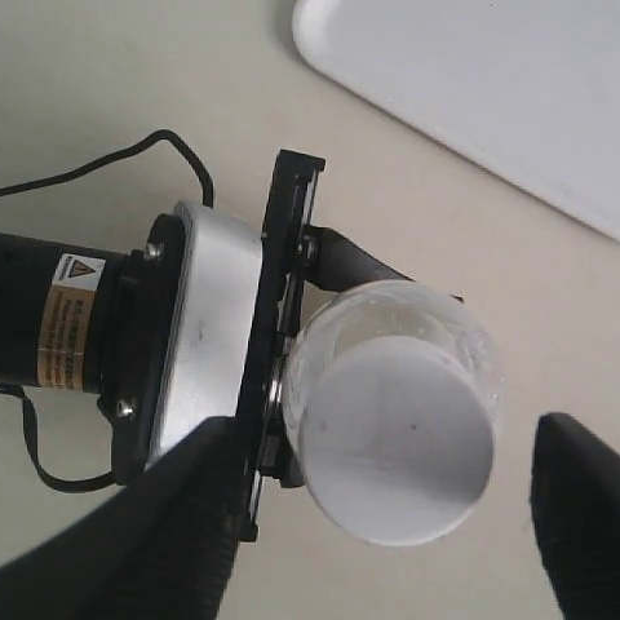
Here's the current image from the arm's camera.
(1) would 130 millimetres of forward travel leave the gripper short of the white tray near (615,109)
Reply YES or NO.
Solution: YES.
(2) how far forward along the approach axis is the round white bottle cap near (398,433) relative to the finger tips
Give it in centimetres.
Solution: Roughly 0.6 centimetres.
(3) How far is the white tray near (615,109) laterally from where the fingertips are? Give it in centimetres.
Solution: Right by 13.9 centimetres.
